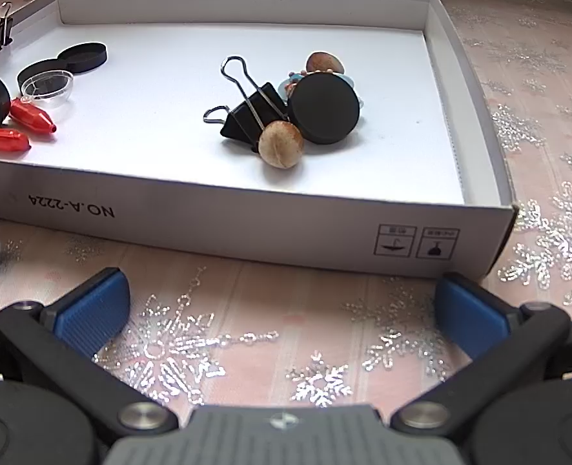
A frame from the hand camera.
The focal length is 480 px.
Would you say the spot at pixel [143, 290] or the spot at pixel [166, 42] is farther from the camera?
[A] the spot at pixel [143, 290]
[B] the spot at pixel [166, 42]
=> [B]
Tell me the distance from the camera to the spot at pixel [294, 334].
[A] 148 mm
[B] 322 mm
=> [A]
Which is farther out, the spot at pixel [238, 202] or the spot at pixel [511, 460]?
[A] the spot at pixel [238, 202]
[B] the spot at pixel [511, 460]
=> [A]
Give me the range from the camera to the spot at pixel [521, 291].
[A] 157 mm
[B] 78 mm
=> [A]
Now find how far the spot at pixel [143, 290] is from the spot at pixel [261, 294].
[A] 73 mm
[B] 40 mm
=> [B]
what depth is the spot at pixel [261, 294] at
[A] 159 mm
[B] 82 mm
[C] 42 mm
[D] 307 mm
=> [A]
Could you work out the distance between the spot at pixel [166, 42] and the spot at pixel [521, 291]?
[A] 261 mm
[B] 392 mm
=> [A]
